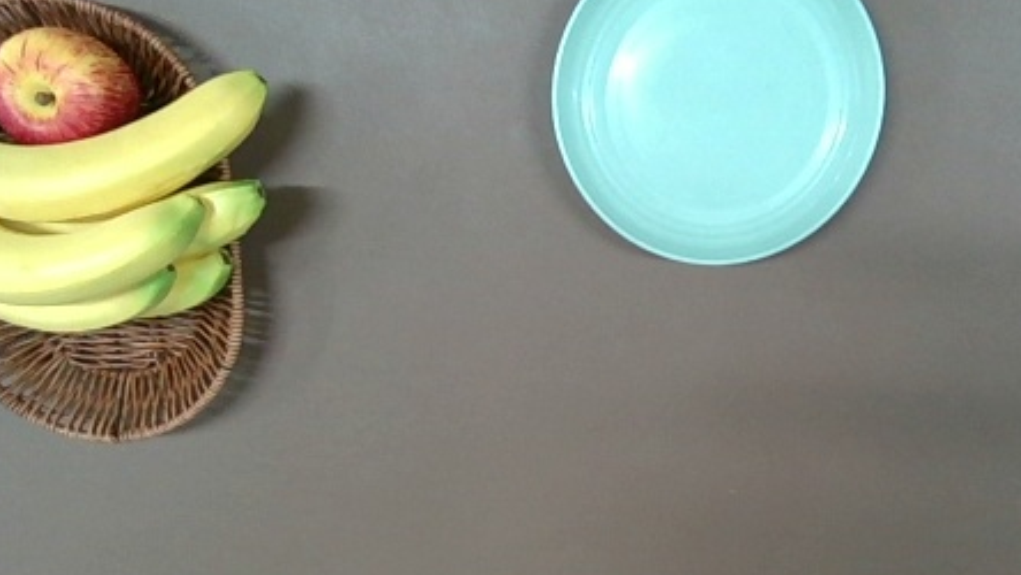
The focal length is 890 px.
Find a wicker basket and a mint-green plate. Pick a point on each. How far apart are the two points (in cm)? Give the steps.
Wicker basket: at (97, 389), depth ~ 59.6 cm
Mint-green plate: at (716, 90), depth ~ 55.2 cm
Offset in the image plane ~ 45.3 cm
Depth offset = 59.6 - 55.2 = 4.4 cm
Straight-line distance = sqrt(offset in the image plane**2 + depth offset**2) = sqrt(45.3**2 + 4.4**2) = 45.5 cm
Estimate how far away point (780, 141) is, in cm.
55.7
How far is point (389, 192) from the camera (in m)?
0.576
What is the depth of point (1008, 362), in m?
0.598
